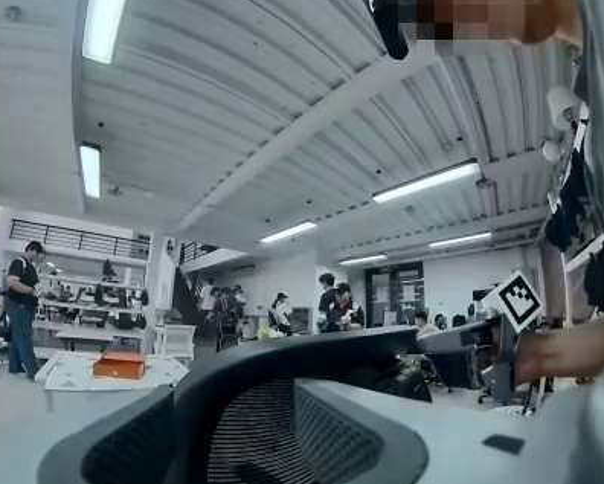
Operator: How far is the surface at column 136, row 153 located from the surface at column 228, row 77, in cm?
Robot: I'd say 149.5 cm.
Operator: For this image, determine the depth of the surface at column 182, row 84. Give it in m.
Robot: I'd estimate 1.499 m.
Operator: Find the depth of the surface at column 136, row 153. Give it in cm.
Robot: Maybe 214.0 cm.
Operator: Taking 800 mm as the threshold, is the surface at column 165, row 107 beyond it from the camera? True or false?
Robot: True
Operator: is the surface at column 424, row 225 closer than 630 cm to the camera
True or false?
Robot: True
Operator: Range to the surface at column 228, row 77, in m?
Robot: The surface at column 228, row 77 sits about 1.541 m away.
